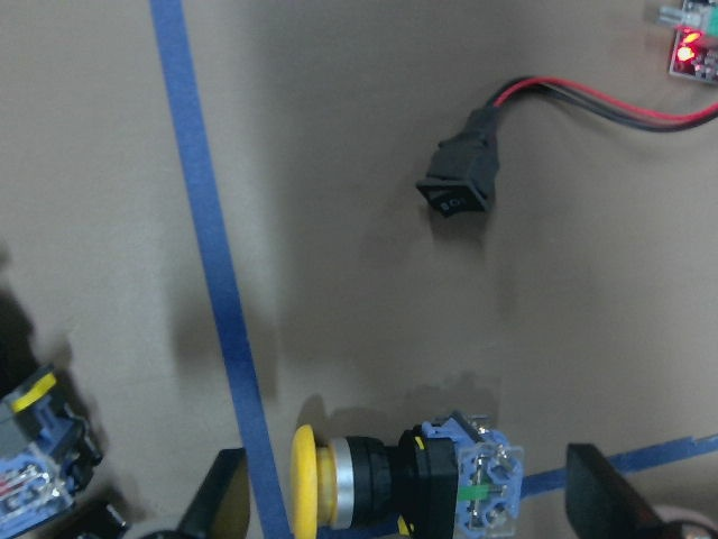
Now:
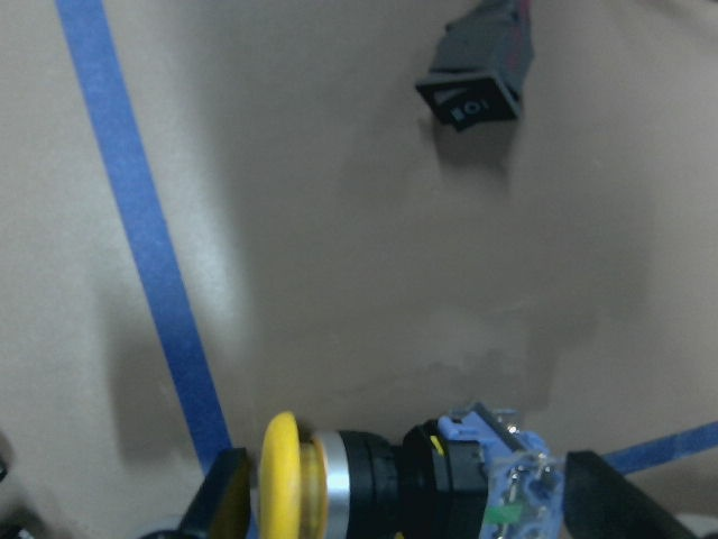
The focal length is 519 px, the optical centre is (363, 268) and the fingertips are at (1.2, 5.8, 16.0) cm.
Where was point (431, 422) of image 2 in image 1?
[417, 427]
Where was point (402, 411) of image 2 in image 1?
[397, 421]
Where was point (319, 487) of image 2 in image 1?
[331, 479]
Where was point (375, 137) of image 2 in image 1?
[386, 217]
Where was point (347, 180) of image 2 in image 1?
[363, 249]
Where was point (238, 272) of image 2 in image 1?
[284, 312]
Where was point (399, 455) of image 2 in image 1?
[393, 453]
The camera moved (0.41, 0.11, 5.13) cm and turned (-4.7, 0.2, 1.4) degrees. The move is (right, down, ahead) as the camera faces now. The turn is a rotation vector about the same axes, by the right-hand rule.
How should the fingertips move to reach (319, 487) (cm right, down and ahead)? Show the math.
Match in image 1: (331, 479)
Lens distortion: small
With the camera's turn undone = (331, 479) rotated by (4.7, -0.2, -1.4) degrees = (335, 432)
Parallax in y = 432 − 487 = -55 px
Pixels from centre = 432 − 268 = 164 px
Depth = (focal length × move down − pixels from centre × move ahead) ÷ parallax = (519 × 0.11 − 164 × 5.13) ÷ (-55) = (57.09 − 841.32) ÷ (-55) = -784.23 ÷ (-55) = 14.3 cm
Right of the camera = (x − centre x) × depth ÷ focal length = (319 − 363) × 14.3 ÷ 519 = -1.2 cm
Down from the camera = (y − centre y) × depth ÷ focal length = (487 − 268) × 14.3 ÷ 519 = 6.0 cm
From the fingertips = (right, down, depth) − fingertips = (-1.2, 6.0, 14.3) − (1.2, 5.8, 16.0) = (-2.4, 0.2, -1.7) cm
Would closing now pinch that exact spot? maybe
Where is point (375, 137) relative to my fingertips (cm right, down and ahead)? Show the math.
Match in image 1: (386, 217)
Lens distortion: small
With the camera's turn undone = (386, 217) rotated by (4.7, -0.2, -1.4) degrees = (383, 173)
Parallax in y = 173 − 137 = 36 px
Pixels from centre = 173 − 268 = -95 px
Depth = (focal length × move down − pixels from centre × move ahead) ÷ parallax = (519 × 0.11 − (-95) × 5.13) ÷ 36 = (57.09 − (-487.35)) ÷ 36 = 544.44 ÷ 36 = 15.1 cm
Right of the camera = (x − centre x) × depth ÷ focal length = (375 − 363) × 15.1 ÷ 519 = 0.3 cm
Down from the camera = (y − centre y) × depth ÷ focal length = (137 − 268) × 15.1 ÷ 519 = -3.8 cm
From the fingertips = (right, down, depth) − fingertips = (0.3, -3.8, 15.1) − (1.2, 5.8, 16.0) = (-0.9, -9.6, -0.9) cm
Would closing now pinch that exact spot? no
